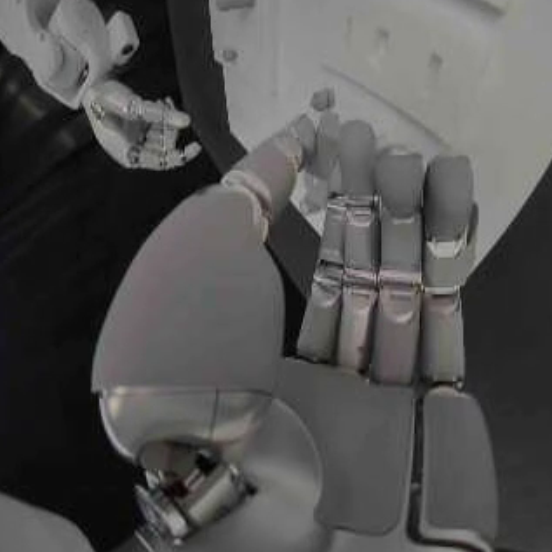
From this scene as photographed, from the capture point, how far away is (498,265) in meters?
0.120

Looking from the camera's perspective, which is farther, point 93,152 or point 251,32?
point 93,152

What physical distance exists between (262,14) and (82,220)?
1.278 meters

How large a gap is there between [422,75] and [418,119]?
2.2 centimetres

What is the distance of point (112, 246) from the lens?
932 mm

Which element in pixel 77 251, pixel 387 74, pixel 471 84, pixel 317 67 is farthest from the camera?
pixel 77 251

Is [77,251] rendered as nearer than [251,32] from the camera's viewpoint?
No

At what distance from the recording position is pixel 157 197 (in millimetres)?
1078

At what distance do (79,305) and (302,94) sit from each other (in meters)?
1.055

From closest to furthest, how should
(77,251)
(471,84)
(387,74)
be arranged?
(471,84), (387,74), (77,251)

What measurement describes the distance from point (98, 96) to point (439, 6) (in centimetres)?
29.5

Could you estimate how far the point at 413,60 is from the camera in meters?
0.096

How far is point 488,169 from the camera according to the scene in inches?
3.80

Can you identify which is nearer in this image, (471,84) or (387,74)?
(471,84)

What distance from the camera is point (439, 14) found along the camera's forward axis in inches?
2.79

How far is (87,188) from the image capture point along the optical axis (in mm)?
1078

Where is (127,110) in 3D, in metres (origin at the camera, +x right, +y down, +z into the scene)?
(-0.145, -0.120, 0.179)

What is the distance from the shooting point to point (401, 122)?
13.0 centimetres

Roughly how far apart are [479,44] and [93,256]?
1247 millimetres

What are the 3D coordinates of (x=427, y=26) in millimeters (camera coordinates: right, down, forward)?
(80, -102, 79)

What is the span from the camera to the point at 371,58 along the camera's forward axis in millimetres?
116

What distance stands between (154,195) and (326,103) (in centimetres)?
114.8

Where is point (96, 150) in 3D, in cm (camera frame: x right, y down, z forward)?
(-121.1, -60.9, 122.6)
